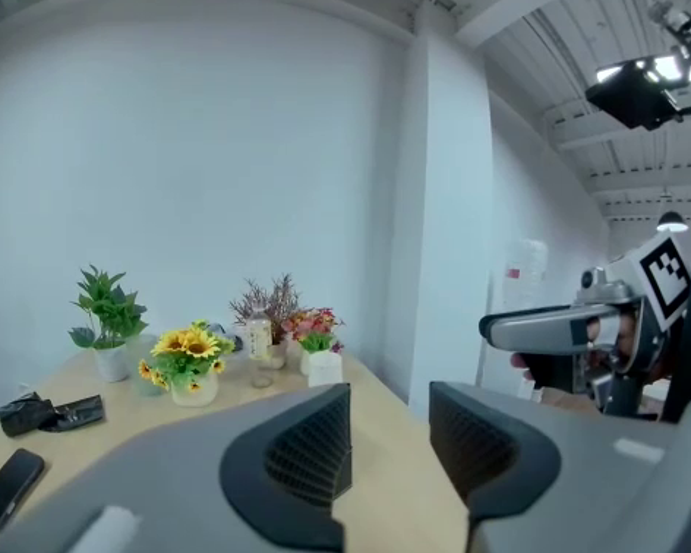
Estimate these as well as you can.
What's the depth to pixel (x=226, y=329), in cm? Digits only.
87.0

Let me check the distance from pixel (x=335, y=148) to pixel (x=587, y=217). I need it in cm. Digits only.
414.8

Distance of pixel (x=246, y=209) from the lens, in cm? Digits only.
95.3

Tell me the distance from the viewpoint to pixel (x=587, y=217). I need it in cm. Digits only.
223.2

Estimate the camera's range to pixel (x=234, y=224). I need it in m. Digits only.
0.943

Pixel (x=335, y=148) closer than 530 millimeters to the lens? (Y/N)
N

